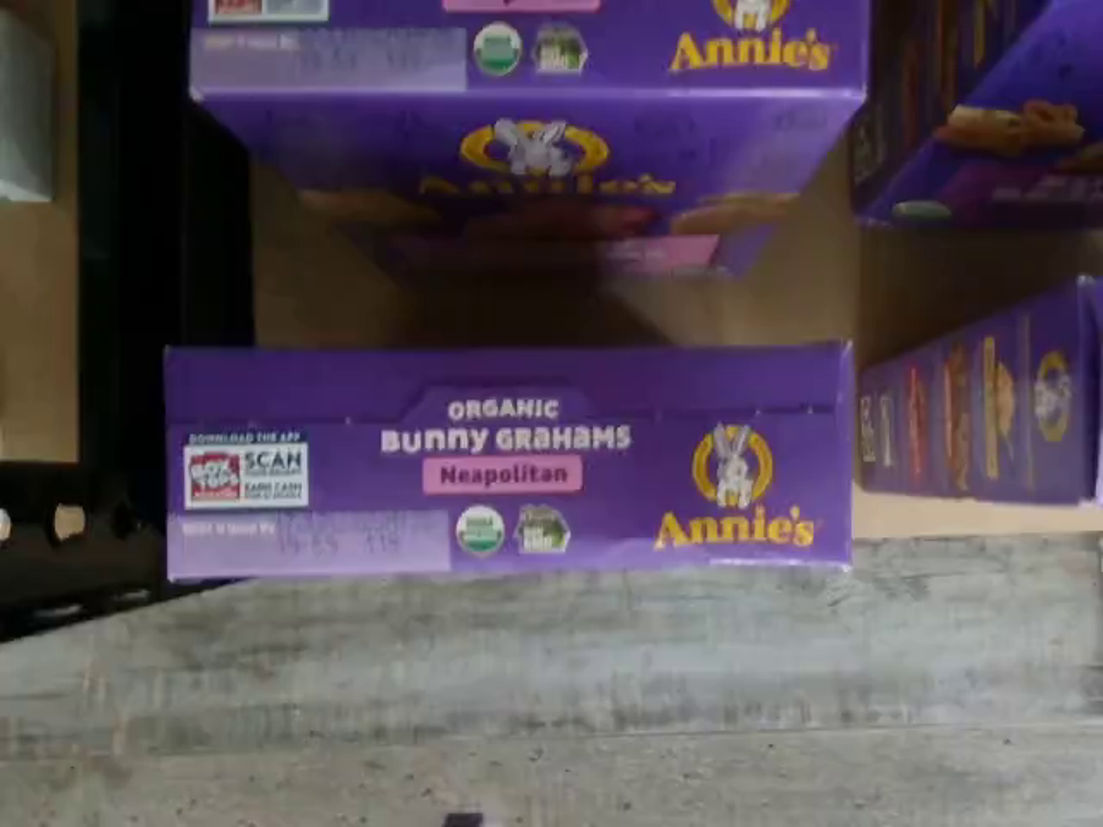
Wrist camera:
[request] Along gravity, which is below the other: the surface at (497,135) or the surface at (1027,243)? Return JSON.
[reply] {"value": "surface at (1027,243)"}
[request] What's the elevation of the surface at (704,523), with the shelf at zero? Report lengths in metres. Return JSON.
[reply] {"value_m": 0.204}
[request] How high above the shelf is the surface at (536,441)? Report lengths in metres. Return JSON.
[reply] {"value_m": 0.206}
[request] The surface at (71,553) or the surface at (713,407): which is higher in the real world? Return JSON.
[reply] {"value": "surface at (713,407)"}
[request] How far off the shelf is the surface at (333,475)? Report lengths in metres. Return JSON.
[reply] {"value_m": 0.206}
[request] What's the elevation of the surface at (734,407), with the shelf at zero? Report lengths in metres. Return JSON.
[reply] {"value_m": 0.204}
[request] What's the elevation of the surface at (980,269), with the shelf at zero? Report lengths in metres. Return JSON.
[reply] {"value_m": 0.000}
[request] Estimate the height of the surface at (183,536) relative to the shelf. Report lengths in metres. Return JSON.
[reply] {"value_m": 0.206}
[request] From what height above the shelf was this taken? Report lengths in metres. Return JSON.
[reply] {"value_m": 0.408}
